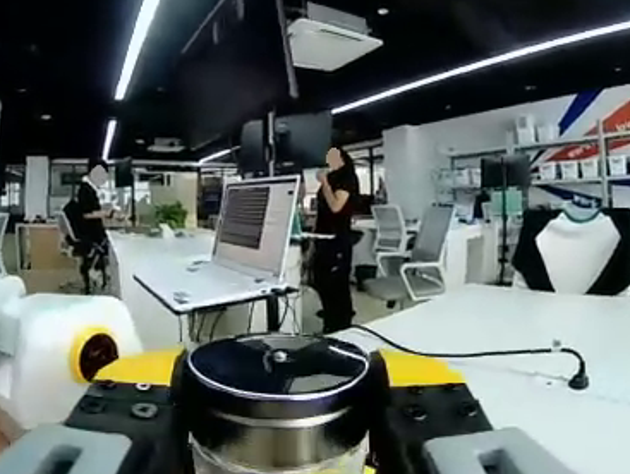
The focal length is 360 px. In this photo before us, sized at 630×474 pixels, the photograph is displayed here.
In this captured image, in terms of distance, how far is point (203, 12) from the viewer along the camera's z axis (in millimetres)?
2897

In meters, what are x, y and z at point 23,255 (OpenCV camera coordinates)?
(-4.436, 0.448, 4.247)

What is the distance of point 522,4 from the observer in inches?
99.48

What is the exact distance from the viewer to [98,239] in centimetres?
338.5

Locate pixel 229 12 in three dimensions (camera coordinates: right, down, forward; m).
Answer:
(-0.197, -0.531, 0.725)

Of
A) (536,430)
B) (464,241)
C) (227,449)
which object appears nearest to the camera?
(227,449)

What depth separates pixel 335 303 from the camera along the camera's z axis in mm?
2422

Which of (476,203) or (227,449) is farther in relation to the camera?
(476,203)

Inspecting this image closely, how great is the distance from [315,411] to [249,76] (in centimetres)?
73.3

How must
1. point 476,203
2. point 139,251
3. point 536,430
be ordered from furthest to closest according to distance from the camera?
point 476,203 > point 139,251 > point 536,430

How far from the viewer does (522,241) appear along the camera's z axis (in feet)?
3.71

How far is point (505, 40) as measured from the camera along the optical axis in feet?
10.72

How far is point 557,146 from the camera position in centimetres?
420.2

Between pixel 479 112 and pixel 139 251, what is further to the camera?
pixel 479 112

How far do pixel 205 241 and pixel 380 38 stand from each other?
2.42m

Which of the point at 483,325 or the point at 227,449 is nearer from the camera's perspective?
the point at 227,449

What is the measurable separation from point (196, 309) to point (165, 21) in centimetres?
348.2

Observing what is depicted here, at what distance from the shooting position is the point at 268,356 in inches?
3.95

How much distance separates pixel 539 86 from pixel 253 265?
5397 millimetres

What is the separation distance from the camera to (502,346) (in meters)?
0.65

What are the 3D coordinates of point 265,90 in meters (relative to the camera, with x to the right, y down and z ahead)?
(-0.094, -0.284, 0.656)

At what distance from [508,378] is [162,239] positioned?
266.4cm

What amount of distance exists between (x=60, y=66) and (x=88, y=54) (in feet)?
1.79
